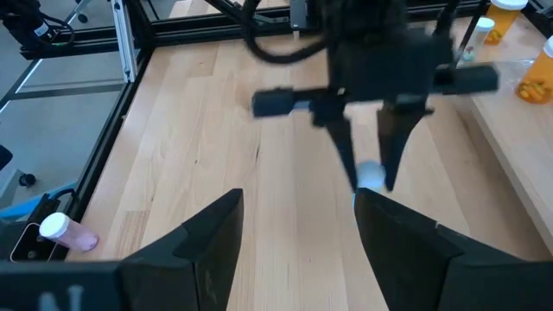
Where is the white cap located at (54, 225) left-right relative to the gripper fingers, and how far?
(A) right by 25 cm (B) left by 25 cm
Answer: B
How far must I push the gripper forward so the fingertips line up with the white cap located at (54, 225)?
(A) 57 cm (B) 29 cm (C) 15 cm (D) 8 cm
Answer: C
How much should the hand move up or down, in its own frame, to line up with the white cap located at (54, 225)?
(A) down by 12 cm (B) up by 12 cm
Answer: A
